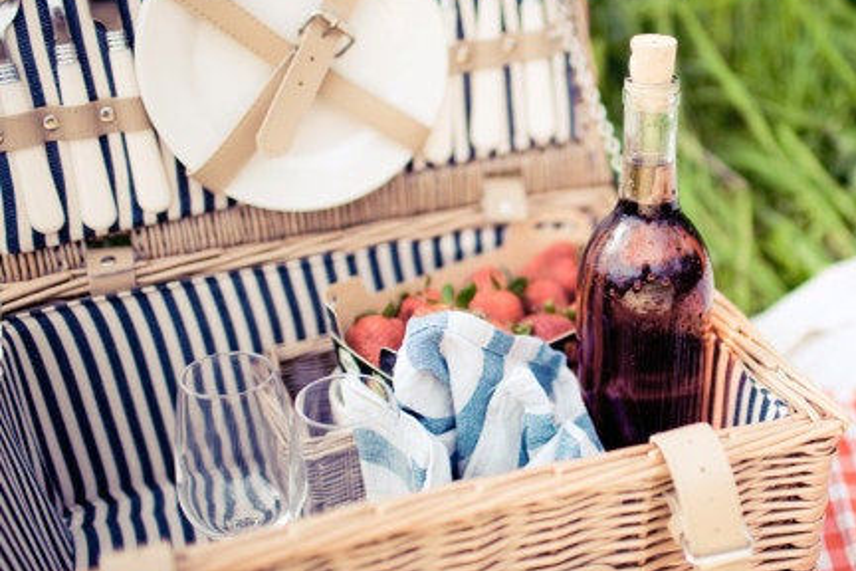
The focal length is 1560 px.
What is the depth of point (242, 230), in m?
1.144
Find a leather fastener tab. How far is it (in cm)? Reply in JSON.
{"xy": [302, 80], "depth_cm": 107.9}
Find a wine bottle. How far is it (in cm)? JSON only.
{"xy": [644, 274], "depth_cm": 93.5}
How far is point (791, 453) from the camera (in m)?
0.889
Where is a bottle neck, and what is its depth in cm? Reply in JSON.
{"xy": [650, 143], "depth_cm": 90.5}
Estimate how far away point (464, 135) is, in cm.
119.8
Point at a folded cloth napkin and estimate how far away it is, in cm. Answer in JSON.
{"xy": [492, 395], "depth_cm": 94.1}
